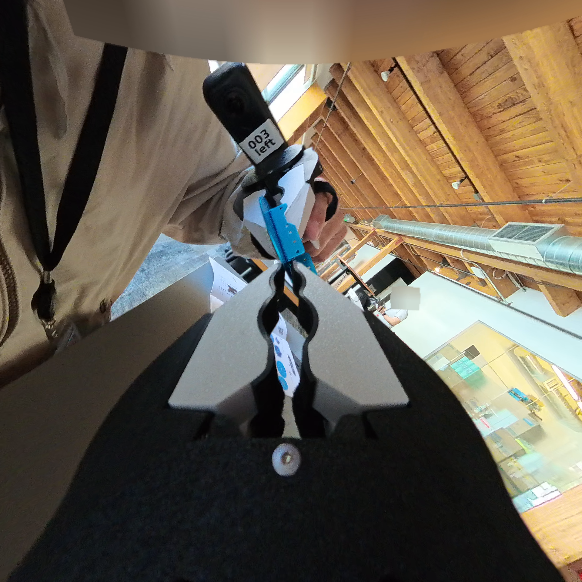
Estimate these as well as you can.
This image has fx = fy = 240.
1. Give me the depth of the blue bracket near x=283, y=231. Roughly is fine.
0.15 meters.
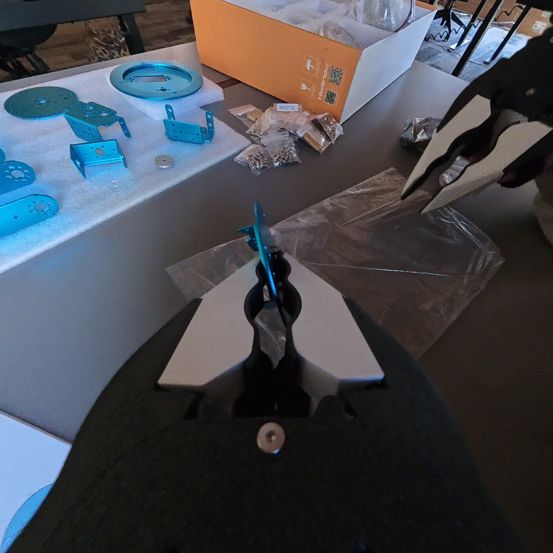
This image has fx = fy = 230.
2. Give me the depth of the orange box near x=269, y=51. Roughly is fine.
0.33 meters.
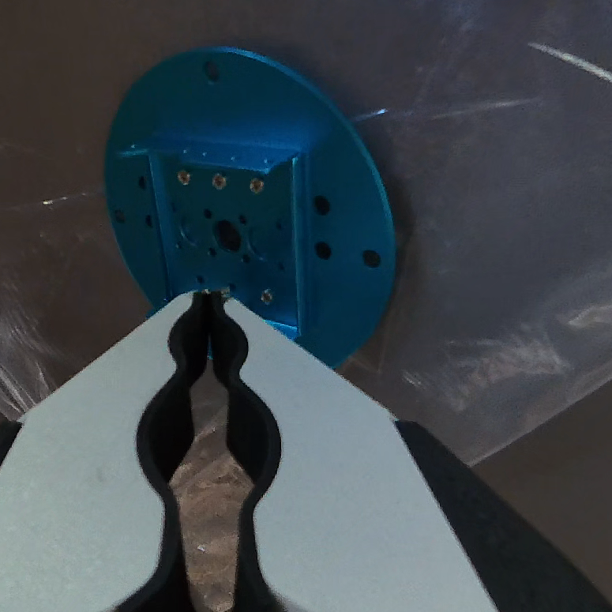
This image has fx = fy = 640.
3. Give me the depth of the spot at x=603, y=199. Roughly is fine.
0.12 meters.
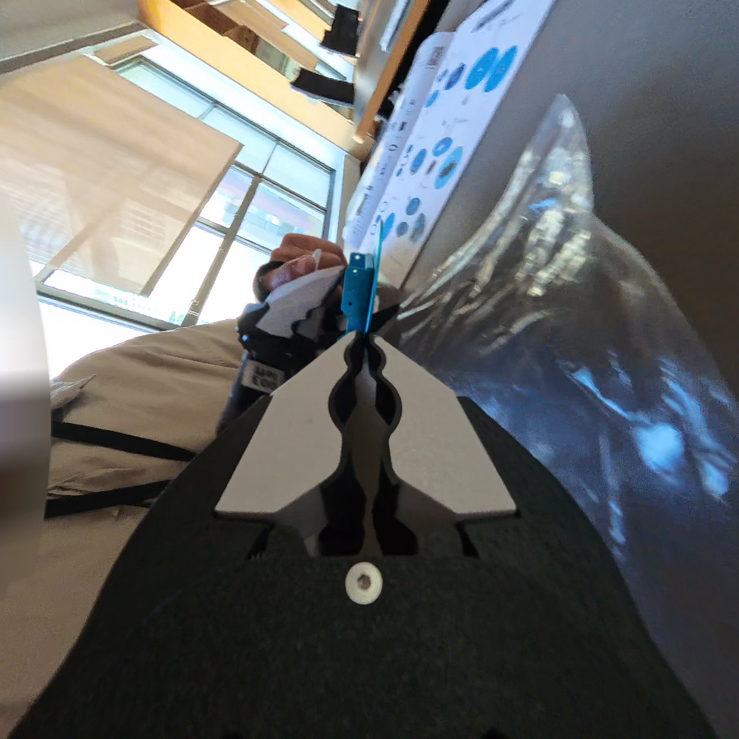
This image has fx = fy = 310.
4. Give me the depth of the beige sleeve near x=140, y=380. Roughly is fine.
0.37 meters.
